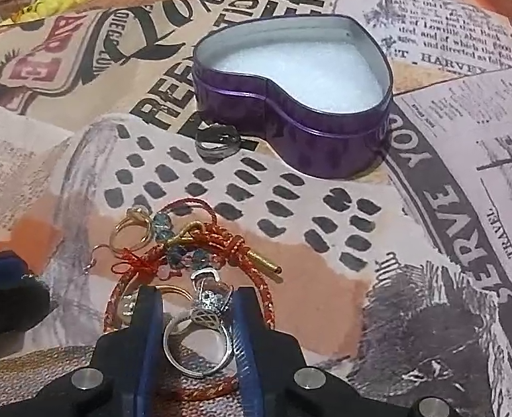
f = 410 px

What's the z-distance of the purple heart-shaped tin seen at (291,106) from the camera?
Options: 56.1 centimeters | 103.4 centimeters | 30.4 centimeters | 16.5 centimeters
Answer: 16.5 centimeters
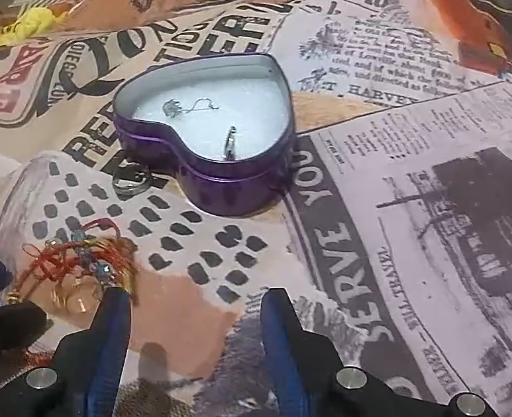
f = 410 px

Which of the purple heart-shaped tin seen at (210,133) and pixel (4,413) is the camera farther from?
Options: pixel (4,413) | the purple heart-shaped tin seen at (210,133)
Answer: the purple heart-shaped tin seen at (210,133)
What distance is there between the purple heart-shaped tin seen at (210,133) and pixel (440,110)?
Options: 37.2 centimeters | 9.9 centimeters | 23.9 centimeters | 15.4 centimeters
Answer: 15.4 centimeters
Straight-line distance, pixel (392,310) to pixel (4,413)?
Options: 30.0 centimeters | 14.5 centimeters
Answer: 14.5 centimeters
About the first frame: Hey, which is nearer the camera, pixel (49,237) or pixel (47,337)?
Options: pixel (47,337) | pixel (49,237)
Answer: pixel (47,337)
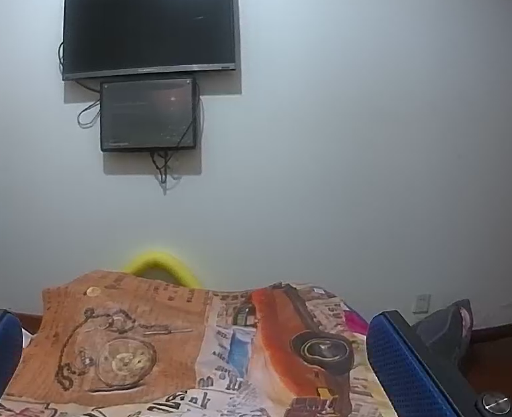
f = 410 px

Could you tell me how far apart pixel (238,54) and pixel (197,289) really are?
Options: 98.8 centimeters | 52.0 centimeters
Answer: 98.8 centimeters
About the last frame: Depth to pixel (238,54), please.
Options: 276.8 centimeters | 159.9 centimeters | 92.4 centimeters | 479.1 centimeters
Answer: 159.9 centimeters
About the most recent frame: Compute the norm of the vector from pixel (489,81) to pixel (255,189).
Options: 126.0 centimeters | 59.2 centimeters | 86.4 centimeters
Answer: 126.0 centimeters
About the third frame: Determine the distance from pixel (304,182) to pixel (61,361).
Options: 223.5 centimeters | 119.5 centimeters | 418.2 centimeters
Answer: 119.5 centimeters
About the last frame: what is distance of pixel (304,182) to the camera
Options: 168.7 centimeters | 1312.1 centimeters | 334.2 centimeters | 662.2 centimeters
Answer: 168.7 centimeters
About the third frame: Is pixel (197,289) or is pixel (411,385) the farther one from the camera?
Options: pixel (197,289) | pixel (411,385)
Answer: pixel (197,289)
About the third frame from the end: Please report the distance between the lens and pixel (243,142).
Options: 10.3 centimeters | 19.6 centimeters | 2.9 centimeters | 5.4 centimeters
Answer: 19.6 centimeters
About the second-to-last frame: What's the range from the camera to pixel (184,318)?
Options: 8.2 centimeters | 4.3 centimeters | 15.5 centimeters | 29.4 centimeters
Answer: 15.5 centimeters
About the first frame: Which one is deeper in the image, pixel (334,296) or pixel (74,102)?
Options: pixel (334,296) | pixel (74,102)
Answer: pixel (74,102)
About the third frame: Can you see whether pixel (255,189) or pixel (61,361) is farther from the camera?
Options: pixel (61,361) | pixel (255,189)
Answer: pixel (255,189)
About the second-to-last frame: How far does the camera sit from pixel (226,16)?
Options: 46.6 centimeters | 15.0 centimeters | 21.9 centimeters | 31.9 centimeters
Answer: 31.9 centimeters
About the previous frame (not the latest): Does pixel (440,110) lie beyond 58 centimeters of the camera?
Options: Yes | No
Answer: No
